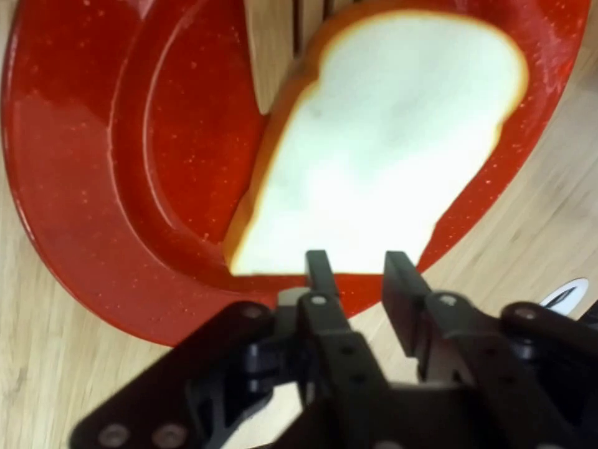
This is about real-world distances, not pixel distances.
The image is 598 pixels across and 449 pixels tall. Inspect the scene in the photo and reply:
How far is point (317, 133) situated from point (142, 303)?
0.114 m

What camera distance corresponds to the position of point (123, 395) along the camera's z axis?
8.9cm

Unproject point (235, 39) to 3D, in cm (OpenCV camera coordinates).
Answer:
(-2.3, -6.6, 16.3)

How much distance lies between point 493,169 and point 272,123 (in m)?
0.152

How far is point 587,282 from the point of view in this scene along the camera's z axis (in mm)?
533

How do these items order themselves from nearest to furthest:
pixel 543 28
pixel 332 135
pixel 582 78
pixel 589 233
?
pixel 332 135, pixel 543 28, pixel 582 78, pixel 589 233

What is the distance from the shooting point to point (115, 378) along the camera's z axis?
267mm

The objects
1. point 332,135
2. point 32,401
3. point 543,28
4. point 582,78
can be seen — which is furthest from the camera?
point 582,78

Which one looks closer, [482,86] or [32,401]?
[482,86]

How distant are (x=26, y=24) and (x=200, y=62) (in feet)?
0.182

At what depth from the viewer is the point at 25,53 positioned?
0.128m

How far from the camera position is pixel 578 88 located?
0.284 meters

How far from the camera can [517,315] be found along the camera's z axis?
123 millimetres

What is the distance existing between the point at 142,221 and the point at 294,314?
0.092 m

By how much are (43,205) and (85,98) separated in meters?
0.043

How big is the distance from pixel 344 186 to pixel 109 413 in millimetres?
133

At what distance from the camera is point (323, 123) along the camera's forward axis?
17.4 centimetres

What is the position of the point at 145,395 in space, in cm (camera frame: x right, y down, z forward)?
(-3.0, 3.4, 8.8)

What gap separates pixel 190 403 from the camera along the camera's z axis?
0.290 ft

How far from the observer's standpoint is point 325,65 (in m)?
0.158

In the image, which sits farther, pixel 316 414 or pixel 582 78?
pixel 582 78

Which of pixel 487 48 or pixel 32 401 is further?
pixel 32 401

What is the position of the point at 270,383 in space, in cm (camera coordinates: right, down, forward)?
(-0.8, 4.2, 12.1)
